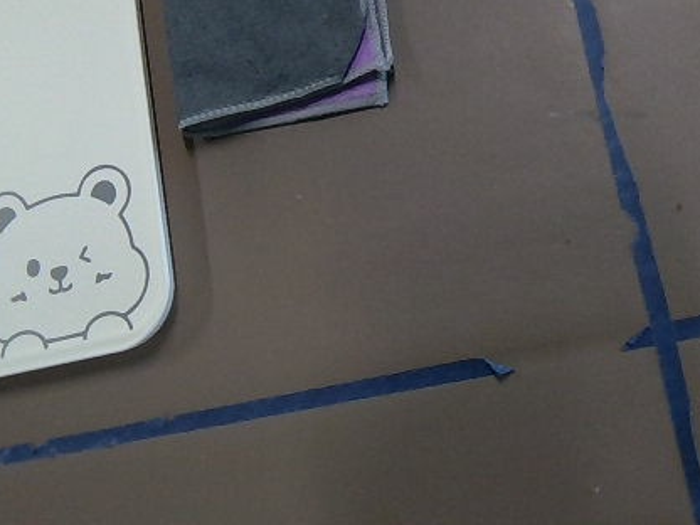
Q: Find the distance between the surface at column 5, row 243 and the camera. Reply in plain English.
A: I'd estimate 47.7 centimetres.
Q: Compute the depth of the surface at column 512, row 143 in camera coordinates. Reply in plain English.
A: 39.6 centimetres from the camera.
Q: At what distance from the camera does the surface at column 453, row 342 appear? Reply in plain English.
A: Around 39.3 centimetres.
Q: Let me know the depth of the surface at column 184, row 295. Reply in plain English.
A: Maybe 43.9 centimetres.
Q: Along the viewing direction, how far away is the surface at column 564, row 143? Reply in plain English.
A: Roughly 38.8 centimetres from the viewpoint.
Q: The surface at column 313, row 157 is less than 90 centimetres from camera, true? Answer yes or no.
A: Yes.
